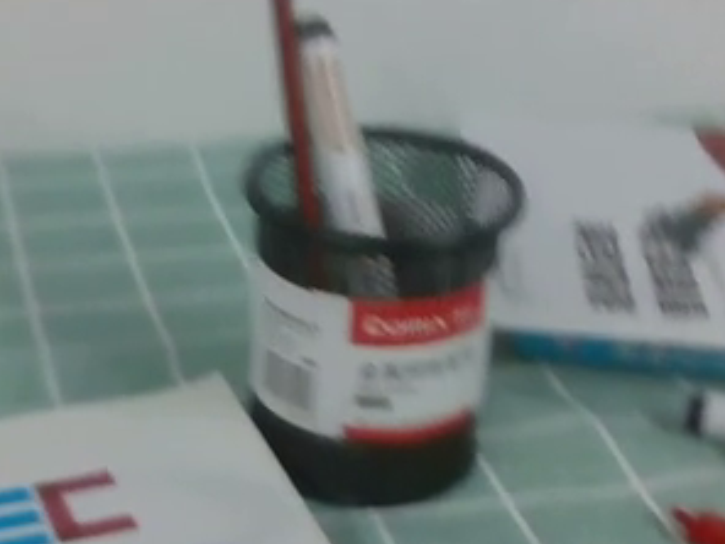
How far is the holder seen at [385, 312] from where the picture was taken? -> Approx. 47.3 centimeters
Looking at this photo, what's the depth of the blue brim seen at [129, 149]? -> No blue brim in view, so I can't say.
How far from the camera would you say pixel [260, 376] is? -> Approx. 50.9 centimeters
